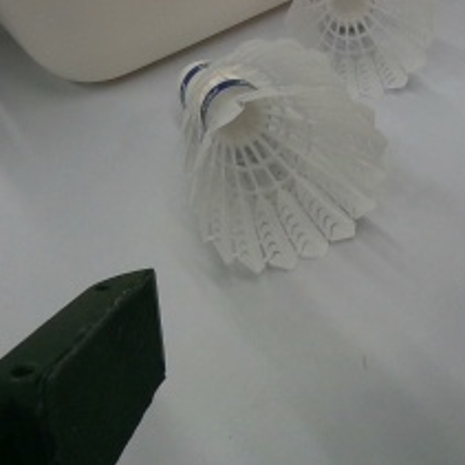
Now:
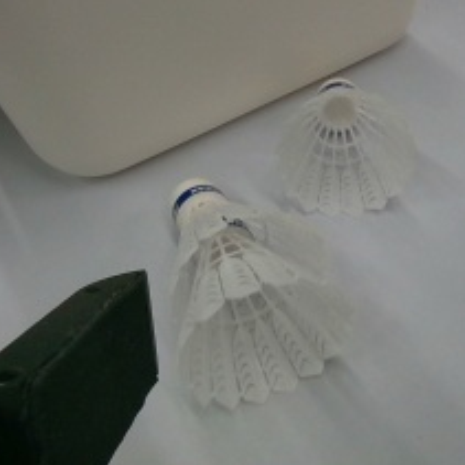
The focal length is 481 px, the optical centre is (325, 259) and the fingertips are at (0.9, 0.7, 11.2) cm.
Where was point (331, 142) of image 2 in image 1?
[343, 35]
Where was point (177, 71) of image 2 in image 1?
out of view
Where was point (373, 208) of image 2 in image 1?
[393, 87]
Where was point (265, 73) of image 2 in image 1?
out of view
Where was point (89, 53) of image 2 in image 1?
out of view
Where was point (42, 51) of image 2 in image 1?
out of view
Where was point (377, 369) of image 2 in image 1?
[414, 230]
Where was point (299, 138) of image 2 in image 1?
[311, 33]
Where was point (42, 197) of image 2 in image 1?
[44, 108]
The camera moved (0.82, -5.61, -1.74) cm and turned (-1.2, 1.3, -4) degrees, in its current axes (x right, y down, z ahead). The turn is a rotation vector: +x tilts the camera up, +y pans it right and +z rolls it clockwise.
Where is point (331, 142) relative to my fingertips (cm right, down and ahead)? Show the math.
Match in image 1: (343, 35)
Lens distortion: small
With the camera's turn undone = (343, 35) rotated by (1.2, -1.3, 4) degrees = (348, 24)
Parallax in y = 24 − 142 = -118 px
Pixels from centre = 24 − 259 = -235 px
Depth = (focal length × move down − pixels from centre × move ahead) / parallax = (481 × (-5.61) − (-235) × (-1.74)) / (-118) = (-2698.41 − 408.9) / (-118) = -3107.31 / (-118) = 26.3 cm
Right of the camera = (x − centre x) × depth / focal length = (331 − 325) × 26.3 / 481 = 0.3 cm
Down from the camera = (y − centre y) × depth / focal length = (142 − 259) × 26.3 / 481 = -6.4 cm
Offset = (right, down, depth) − fingertips = (0.3, -6.4, 26.3) − (0.9, 0.7, 11.2) = (-0.6, -7.1, 15.1) cm
Is that point where the fingertips would close? no
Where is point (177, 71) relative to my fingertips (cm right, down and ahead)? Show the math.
Match in image 1: out of view, so can't triangulate
Depth ≈ 22.1 cm
Right of the camera = (x − centre x) × depth / focal length = (177 − 325) × 22.1 / 481 = -6.8 cm
Down from the camera = (y − centre y) × depth / focal length = (71 − 259) × 22.1 / 481 = -8.6 cm
Offset = (right, down, depth) − fingertips = (-6.8, -8.6, 22.1) − (0.9, 0.7, 11.2) = (-7.7, -9.3, 10.9) cm
Is that point where the fingertips would close? no
